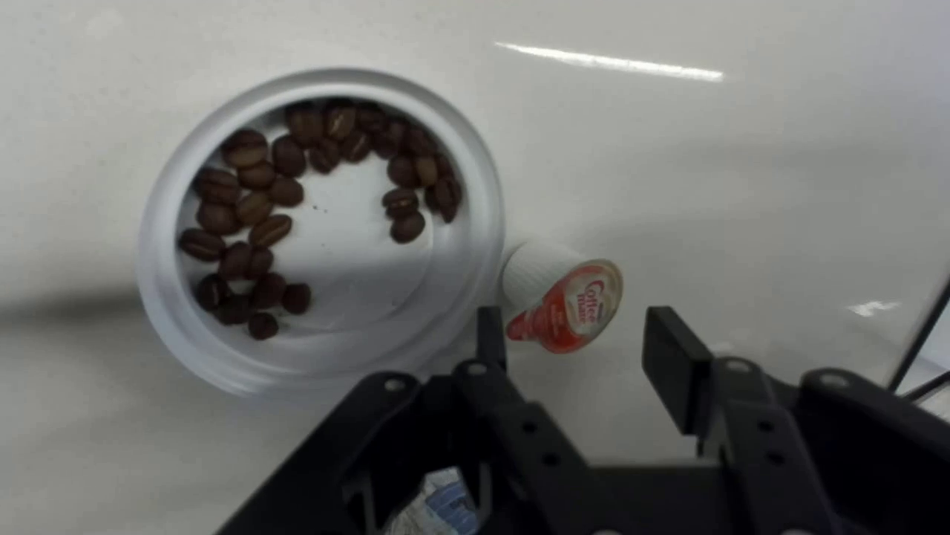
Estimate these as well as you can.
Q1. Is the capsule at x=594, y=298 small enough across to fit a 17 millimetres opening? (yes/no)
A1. No

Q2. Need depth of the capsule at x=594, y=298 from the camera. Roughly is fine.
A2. Roughly 18 centimetres

